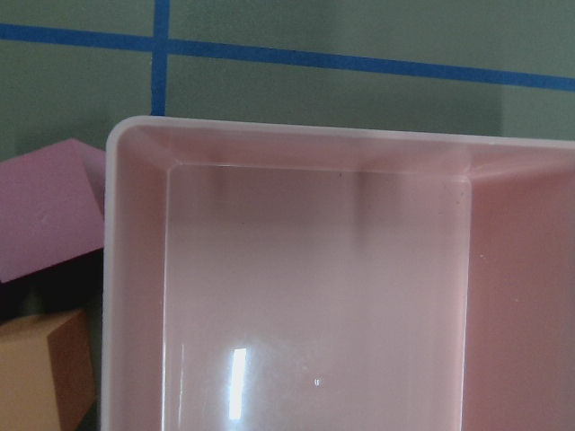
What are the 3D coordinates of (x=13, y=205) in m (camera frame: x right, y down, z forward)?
(-0.144, -0.005, 0.216)

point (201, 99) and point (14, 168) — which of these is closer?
point (14, 168)

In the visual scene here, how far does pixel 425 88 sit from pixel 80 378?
30.7cm

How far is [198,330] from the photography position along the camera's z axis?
0.943ft

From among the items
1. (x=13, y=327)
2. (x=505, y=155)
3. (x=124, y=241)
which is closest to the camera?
(x=124, y=241)

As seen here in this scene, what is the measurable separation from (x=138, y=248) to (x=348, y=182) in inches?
5.92

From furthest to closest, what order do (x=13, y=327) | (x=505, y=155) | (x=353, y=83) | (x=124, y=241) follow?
1. (x=353, y=83)
2. (x=13, y=327)
3. (x=505, y=155)
4. (x=124, y=241)

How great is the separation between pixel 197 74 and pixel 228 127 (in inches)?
4.72

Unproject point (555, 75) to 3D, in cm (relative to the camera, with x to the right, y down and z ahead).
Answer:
(20.8, -10.7, 32.1)

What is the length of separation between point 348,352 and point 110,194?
0.204 meters

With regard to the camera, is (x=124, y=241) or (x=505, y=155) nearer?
(x=124, y=241)

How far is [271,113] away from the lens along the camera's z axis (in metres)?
0.291

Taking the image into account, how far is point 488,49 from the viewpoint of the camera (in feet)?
1.024

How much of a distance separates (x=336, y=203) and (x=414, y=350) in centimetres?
12.6

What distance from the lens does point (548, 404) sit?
0.806 feet

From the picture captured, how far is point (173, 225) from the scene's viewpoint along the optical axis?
11.13 inches

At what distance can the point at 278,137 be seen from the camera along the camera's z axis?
19.8 cm

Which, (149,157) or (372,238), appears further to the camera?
(372,238)

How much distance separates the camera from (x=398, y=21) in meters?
0.301

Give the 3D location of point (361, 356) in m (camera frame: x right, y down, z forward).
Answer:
(0.054, 0.104, 0.304)

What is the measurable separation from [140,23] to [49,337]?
20.4cm

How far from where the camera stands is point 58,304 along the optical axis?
0.276 m

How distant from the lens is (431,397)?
0.313 metres
